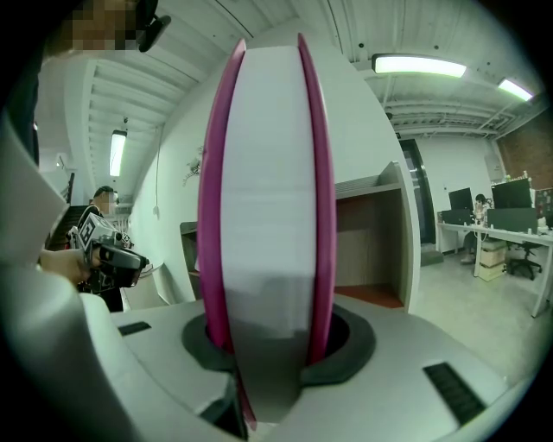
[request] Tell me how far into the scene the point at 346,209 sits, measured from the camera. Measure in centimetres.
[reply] About 36.3 centimetres.
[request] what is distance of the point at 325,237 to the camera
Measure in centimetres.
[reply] About 5.5 centimetres.
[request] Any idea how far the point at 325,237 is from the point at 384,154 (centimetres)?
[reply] About 43.9 centimetres.
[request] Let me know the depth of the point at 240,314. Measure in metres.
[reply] About 0.059 metres.
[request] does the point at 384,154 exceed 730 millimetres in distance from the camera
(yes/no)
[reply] No.
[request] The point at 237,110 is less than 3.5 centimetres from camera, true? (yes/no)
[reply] No.
